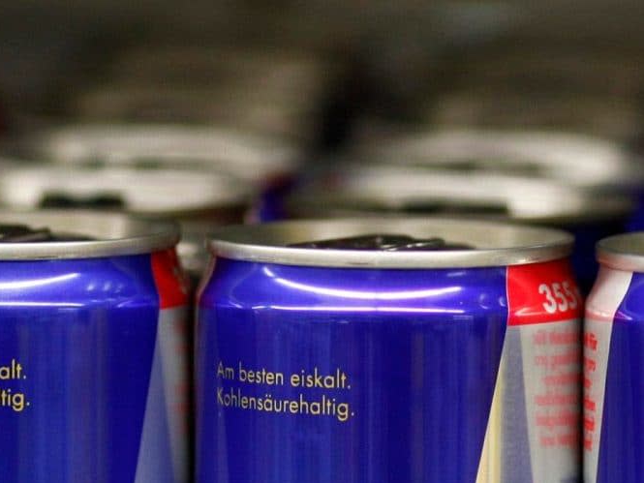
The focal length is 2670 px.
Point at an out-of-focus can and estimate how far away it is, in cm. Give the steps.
Position in the image: (472, 203)
Edges: (294, 195), (628, 221)
Apparent size = √((628 - 294)² + (221 - 195)²) = 335 px
Real size ≈ 5.8 cm
Depth = focal length × real size / apparent size = 2670 × 5.8 / 335 = 46.2 cm
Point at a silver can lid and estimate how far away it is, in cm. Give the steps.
Position in the image: (391, 243)
Edges: (208, 243), (571, 243)
Apparent size = 571 - 208 = 363 px
Real size ≈ 5.2 cm
Depth = focal length × real size / apparent size = 2670 × 5.2 / 363 = 38.2 cm
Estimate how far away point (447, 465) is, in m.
0.357
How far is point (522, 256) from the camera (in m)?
0.361
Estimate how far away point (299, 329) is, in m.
0.356
